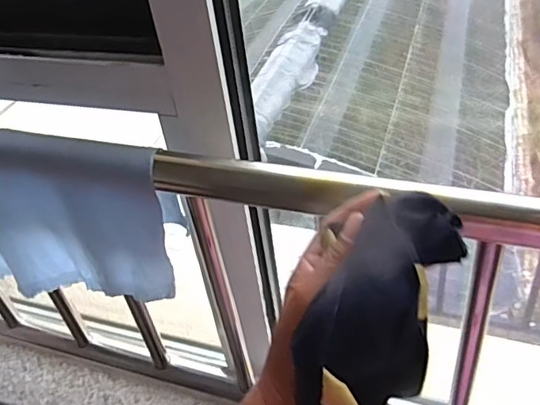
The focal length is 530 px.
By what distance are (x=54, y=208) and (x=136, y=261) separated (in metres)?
0.099

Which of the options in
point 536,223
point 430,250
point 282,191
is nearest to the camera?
point 430,250

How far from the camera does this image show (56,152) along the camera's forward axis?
0.486 m

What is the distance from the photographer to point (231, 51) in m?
0.444

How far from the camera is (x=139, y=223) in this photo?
1.673 feet

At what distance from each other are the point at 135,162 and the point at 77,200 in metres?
0.095

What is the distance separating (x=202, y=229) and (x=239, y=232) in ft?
0.219

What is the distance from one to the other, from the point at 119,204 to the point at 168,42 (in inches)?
6.36

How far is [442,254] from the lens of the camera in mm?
320

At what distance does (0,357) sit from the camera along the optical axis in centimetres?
91.0

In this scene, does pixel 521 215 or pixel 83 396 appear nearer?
pixel 521 215

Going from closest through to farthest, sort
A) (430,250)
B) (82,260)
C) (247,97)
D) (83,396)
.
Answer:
(430,250)
(247,97)
(82,260)
(83,396)

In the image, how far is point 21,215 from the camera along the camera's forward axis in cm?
56.2

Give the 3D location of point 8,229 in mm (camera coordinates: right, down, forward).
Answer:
(-289, 29, 586)

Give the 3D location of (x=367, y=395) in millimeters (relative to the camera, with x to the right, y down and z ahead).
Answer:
(53, 105, 301)

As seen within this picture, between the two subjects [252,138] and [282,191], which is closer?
[282,191]

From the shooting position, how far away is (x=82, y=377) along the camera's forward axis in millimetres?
869

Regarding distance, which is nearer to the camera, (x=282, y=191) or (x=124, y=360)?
(x=282, y=191)

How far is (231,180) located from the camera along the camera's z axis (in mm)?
455

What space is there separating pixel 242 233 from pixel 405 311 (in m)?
0.276

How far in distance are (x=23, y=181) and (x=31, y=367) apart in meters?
0.492

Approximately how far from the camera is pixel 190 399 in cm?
82.8

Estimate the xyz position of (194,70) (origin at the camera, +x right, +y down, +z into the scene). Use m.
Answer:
(-0.064, -0.112, 0.442)
